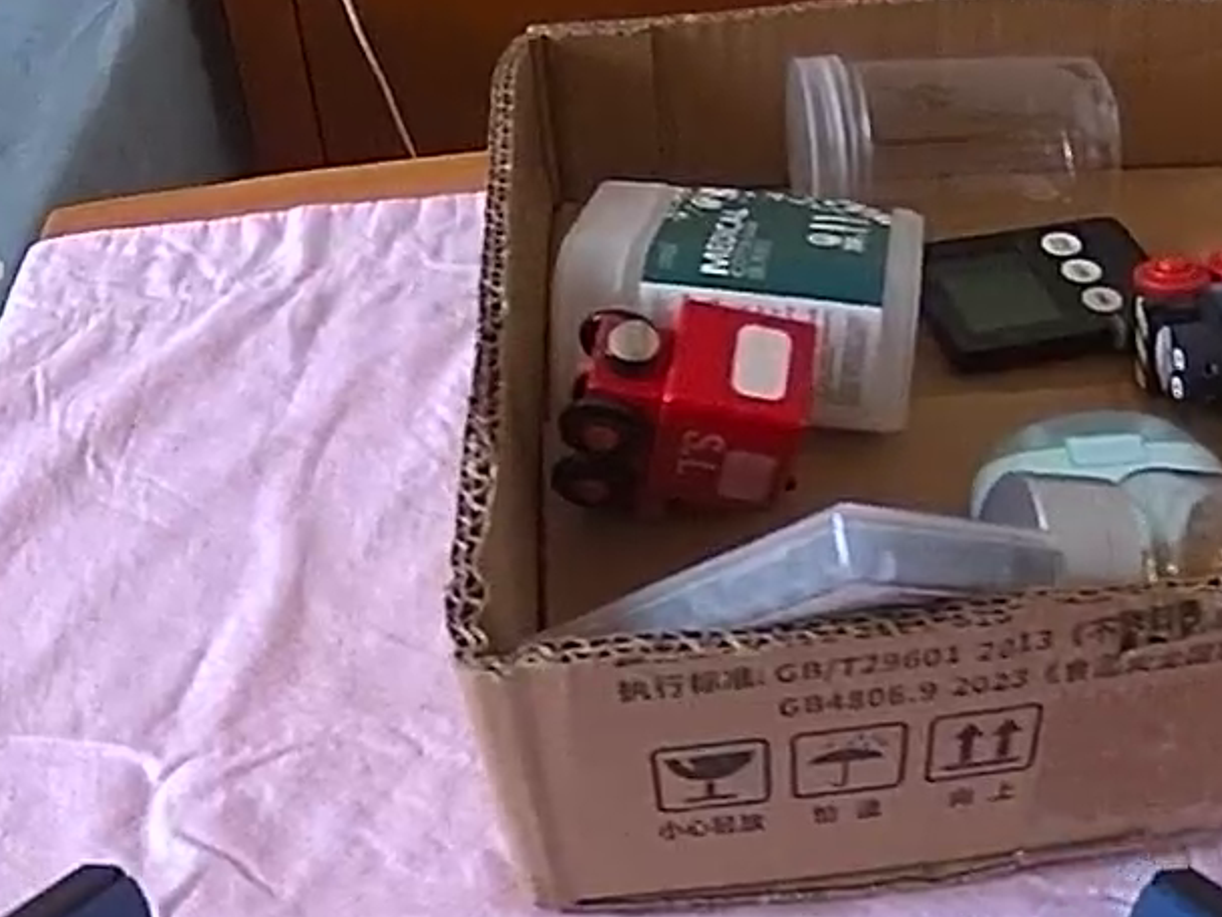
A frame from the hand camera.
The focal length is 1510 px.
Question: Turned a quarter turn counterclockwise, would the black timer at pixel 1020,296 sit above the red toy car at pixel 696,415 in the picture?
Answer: yes

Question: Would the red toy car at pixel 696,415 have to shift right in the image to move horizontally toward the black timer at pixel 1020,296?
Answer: yes

